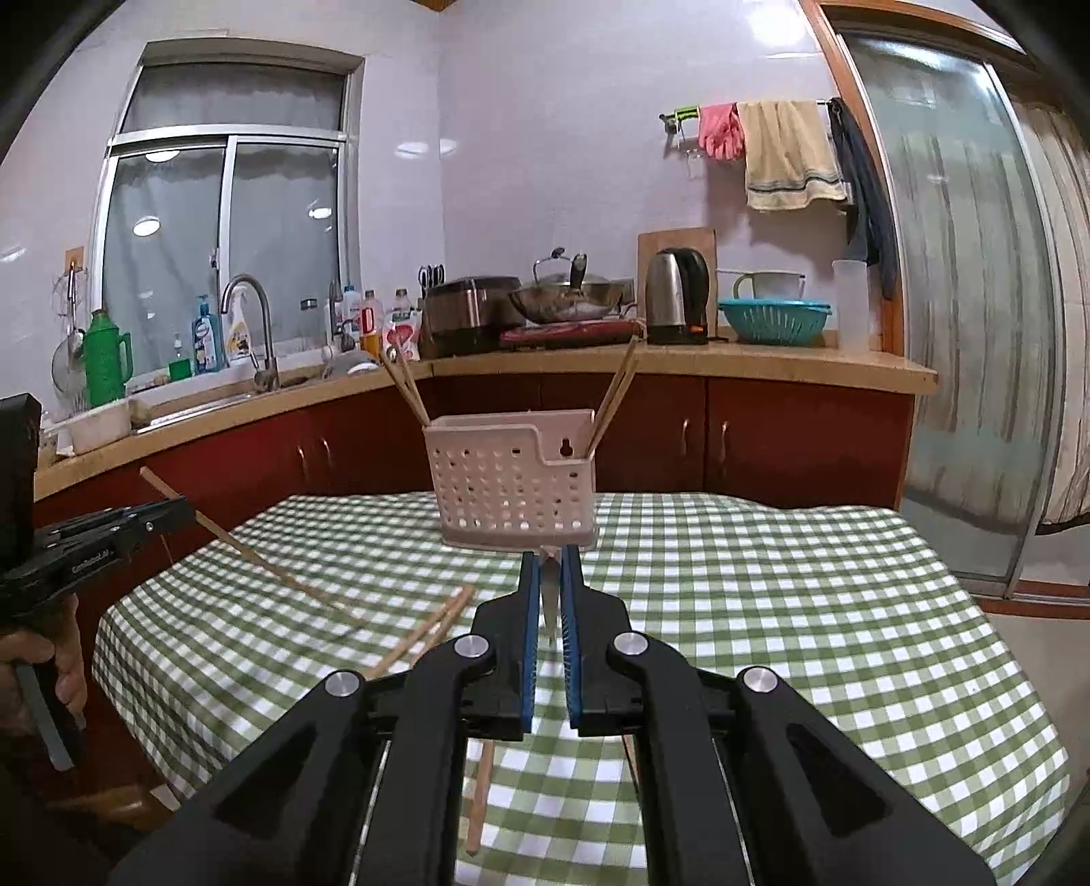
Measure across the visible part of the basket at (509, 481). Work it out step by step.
Real span ≈ 18.1 cm
Edges: (434, 486), (594, 477)
Apparent span = √((594 - 434)² + (486 - 477)²) = 160 px
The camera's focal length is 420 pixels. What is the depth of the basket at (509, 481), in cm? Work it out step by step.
Depth = focal length × real span / apparent span = 420 × 18.1 / 160 = 47.5 cm
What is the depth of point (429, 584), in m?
0.408
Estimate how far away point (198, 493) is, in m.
0.613
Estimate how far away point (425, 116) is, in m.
1.446
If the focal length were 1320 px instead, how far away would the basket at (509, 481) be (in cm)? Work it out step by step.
Depth = focal length × real span / apparent span = 1320 × 18.1 / 160 = 149.3 cm
